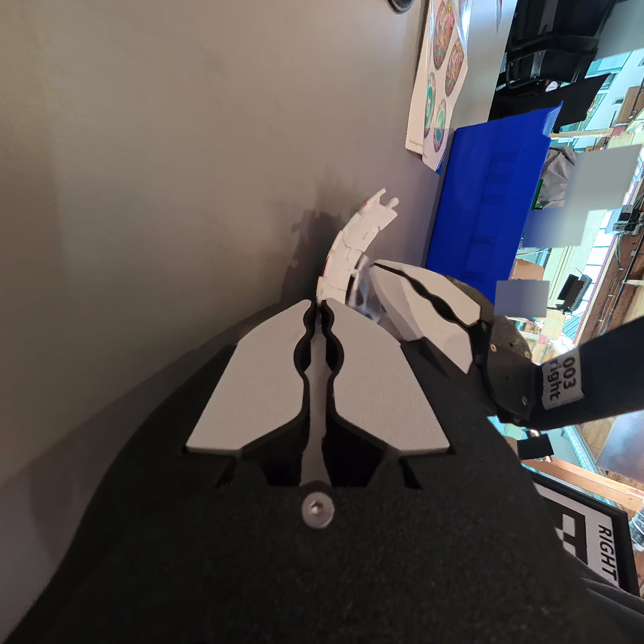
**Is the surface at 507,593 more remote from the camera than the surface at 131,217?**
no

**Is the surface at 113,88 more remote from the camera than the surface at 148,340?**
no

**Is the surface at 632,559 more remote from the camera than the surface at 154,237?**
yes

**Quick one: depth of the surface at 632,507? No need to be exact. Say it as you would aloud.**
two hundred eighty centimetres

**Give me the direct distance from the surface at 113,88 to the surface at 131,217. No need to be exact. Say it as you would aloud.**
three centimetres

